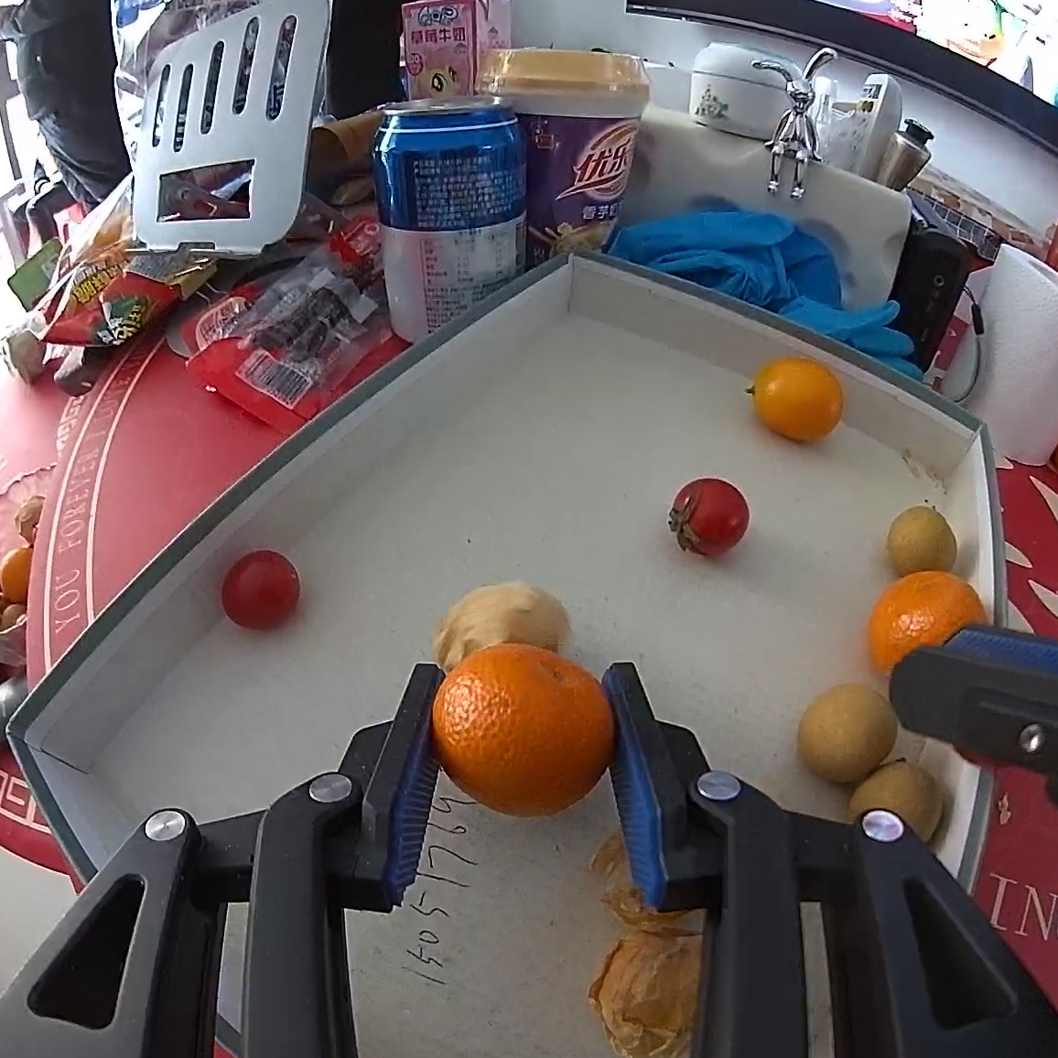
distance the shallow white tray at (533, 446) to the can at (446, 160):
11.5 cm
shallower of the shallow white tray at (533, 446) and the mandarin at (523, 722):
the mandarin
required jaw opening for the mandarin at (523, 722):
3.3 cm
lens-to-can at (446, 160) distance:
17.4 cm
